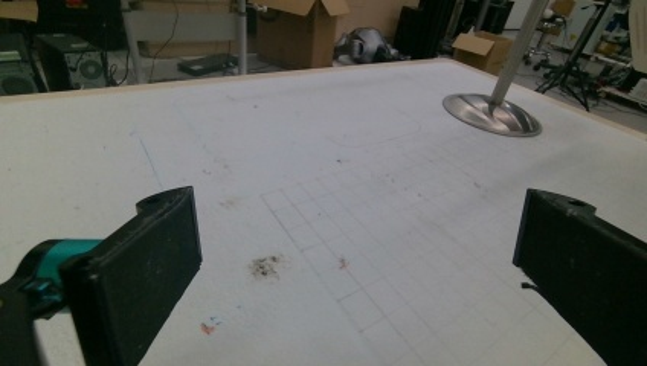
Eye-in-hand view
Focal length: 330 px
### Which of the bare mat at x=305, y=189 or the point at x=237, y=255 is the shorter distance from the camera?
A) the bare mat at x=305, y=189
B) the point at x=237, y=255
B) the point at x=237, y=255

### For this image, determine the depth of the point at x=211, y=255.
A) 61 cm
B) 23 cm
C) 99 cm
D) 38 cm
B) 23 cm

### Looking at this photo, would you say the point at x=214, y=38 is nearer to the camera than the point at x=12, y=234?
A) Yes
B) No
B) No

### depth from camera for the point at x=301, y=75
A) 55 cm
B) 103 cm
A) 55 cm

